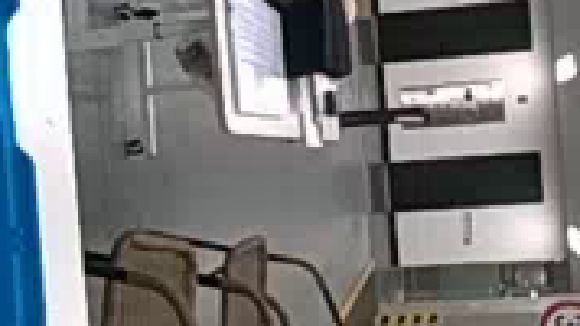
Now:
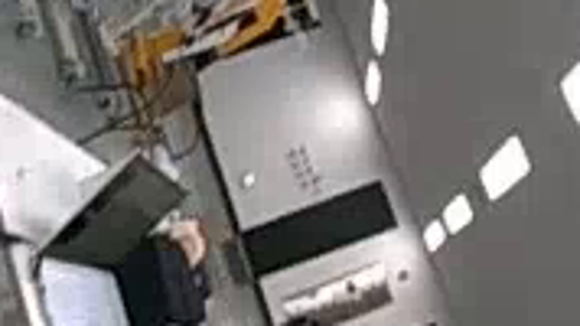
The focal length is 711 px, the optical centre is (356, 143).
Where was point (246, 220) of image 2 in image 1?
[385, 3]
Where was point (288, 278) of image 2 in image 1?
[411, 70]
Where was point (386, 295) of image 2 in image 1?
[500, 112]
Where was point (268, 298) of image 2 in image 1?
[388, 83]
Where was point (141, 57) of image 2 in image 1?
out of view
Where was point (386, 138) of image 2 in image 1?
out of view
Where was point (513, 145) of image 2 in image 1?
out of view
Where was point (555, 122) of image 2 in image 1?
out of view
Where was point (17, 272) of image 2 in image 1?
out of view
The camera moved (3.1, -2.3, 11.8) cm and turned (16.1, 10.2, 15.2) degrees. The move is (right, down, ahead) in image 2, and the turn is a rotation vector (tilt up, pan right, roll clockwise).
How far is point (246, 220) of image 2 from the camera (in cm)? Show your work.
Same point in image 1: (385, 3)
Lens distortion: small
Without the rotation = (385, 3) rotated by (-16.1, -10.2, -15.2) degrees = (248, 217)
Disparity in y = 217 - 220 = -3 px, too small to triangulate
Depth ≈ 889.3 cm
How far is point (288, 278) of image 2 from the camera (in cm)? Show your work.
Same point in image 1: (411, 70)
Lens distortion: small
Without the rotation = (411, 70) rotated by (-16.1, -10.2, -15.2) degrees = (290, 275)
Disparity in y = 275 - 278 = -3 px, too small to triangulate
Depth ≈ 907.4 cm
